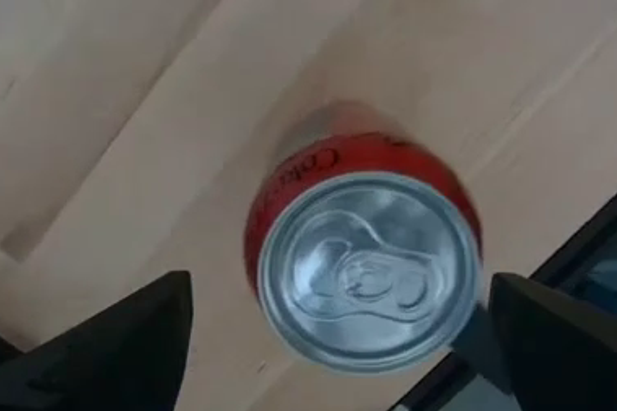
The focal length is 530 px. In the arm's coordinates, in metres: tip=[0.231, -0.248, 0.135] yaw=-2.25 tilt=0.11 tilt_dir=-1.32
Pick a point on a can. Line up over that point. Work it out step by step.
Can: at (363, 232)
Spot straight below the gripper: (337, 254)
Gap right in the image ≈ 0.007 m
Gap up in the image ≈ 0.006 m
Image right, in the arm's axes = (cos(yaw), sin(yaw)) = (cos(-2.25), sin(-2.25)) = (-0.628, -0.778)
Image up, in the arm's axes = (-sin(yaw), cos(yaw)) = (0.778, -0.628)
Move = gap right × image right + gap up × image up = 0.007 × (-0.628, -0.778) + 0.006 × (0.778, -0.628) = (0.000, -0.009) m
Goal = tip + move = (0.231, -0.248) + (0.000, -0.009) = (0.231, -0.257) m
Length of the move = √(0.000² + (-0.009)²) = 0.009 m
Lined up to begin with (within 0.02 m)? 0.009 < 0.02, so yes
